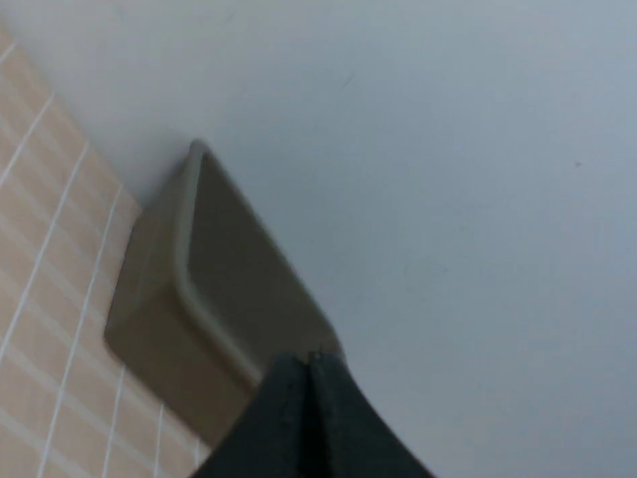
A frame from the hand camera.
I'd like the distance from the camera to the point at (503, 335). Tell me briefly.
723 mm or so.
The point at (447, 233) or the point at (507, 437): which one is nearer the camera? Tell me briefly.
That would be the point at (447, 233).
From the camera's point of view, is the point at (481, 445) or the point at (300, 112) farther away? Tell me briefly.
The more distant is the point at (481, 445).
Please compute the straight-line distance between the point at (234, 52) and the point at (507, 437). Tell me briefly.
Around 626 mm, point to point.
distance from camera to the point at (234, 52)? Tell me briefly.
About 506 mm.
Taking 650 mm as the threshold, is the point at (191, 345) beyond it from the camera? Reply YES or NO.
NO
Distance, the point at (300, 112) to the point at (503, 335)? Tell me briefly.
Approximately 370 mm.
